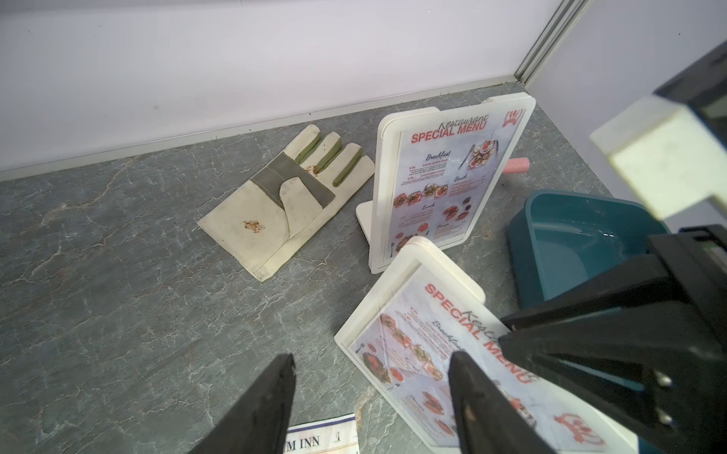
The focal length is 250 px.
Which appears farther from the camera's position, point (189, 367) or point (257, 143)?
point (257, 143)

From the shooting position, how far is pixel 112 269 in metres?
0.327

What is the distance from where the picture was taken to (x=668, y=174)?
7.2cm

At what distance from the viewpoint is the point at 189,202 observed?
0.378 meters

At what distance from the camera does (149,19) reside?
311mm

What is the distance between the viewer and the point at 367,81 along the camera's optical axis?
502 mm

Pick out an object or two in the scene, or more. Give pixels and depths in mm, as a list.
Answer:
- SPECIAL MENU sheet [424,341]: 187 mm

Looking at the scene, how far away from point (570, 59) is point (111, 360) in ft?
3.107

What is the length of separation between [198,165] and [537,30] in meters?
0.754

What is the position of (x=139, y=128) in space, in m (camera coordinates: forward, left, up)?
(0.402, 0.359, 0.140)

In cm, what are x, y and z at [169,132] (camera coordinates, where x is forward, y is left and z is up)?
(41.9, 32.5, 14.0)

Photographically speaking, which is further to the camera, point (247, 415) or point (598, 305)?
point (598, 305)

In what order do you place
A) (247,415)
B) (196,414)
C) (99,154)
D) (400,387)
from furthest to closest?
1. (99,154)
2. (196,414)
3. (400,387)
4. (247,415)

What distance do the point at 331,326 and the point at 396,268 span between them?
0.650ft

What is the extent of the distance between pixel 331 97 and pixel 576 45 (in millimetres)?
555

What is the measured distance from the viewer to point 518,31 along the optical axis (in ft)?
1.836

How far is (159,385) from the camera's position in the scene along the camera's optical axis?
28.5cm

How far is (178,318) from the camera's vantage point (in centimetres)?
31.5
